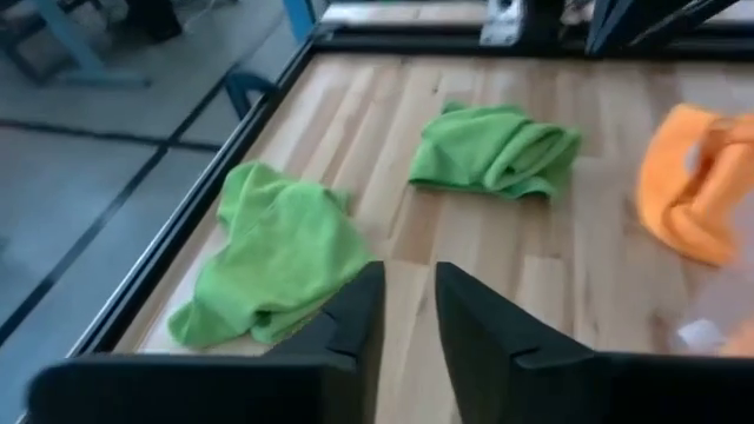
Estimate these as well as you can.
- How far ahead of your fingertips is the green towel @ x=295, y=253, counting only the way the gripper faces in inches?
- Along the tool axis, the green towel @ x=295, y=253 sits beyond the tool tip by 9 inches.
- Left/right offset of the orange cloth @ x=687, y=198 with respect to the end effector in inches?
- Lining my fingers up with the orange cloth @ x=687, y=198 takes a sideways move of 11 inches to the right.
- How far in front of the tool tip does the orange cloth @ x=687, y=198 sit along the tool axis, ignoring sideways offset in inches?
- The gripper's remaining advance to be level with the orange cloth @ x=687, y=198 is 10 inches.
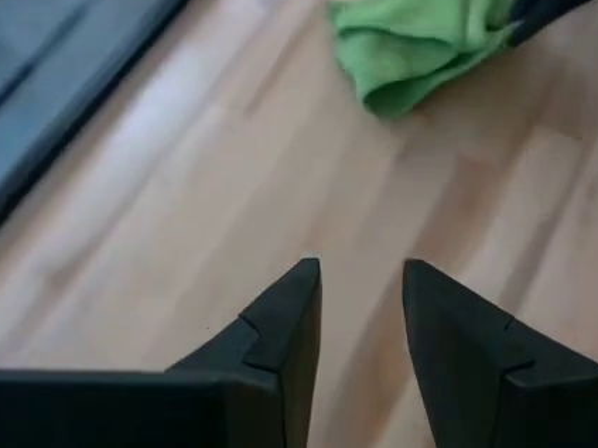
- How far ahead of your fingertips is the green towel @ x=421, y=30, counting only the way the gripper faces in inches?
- Along the tool axis, the green towel sits beyond the tool tip by 11 inches.
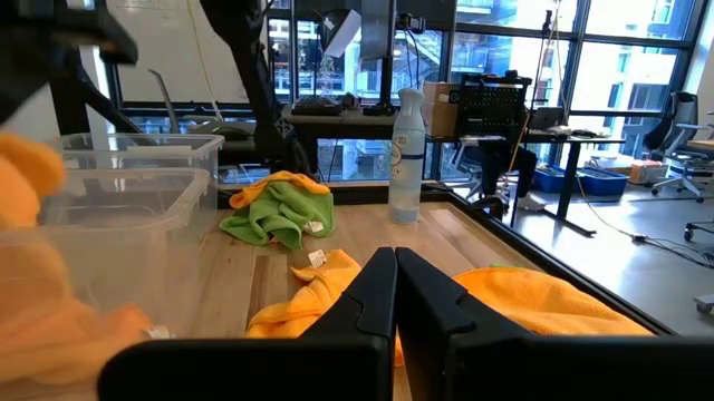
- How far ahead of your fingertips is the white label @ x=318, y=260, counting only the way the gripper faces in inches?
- Along the tool axis, the white label @ x=318, y=260 sits beyond the tool tip by 14 inches.
